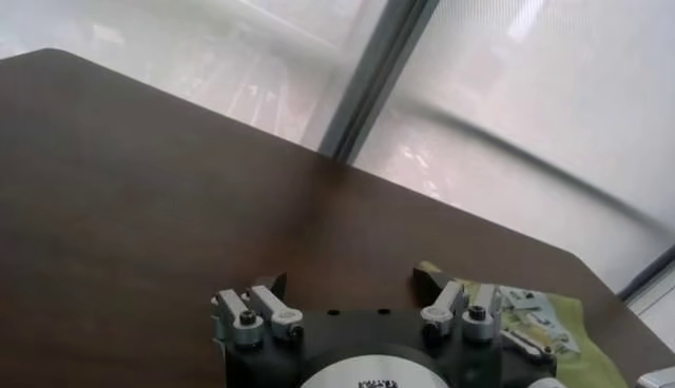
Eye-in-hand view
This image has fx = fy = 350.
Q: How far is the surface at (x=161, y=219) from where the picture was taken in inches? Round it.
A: 15 inches
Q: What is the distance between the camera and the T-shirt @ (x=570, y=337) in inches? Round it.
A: 20 inches
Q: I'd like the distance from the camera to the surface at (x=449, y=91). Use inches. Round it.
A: 32 inches
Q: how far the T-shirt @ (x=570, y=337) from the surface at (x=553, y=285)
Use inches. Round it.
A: 6 inches
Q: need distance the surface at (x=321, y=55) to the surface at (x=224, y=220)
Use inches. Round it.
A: 19 inches
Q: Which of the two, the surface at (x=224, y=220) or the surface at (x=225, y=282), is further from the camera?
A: the surface at (x=224, y=220)
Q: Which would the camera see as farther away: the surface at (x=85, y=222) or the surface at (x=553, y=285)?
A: the surface at (x=553, y=285)
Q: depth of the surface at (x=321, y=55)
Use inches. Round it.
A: 29 inches
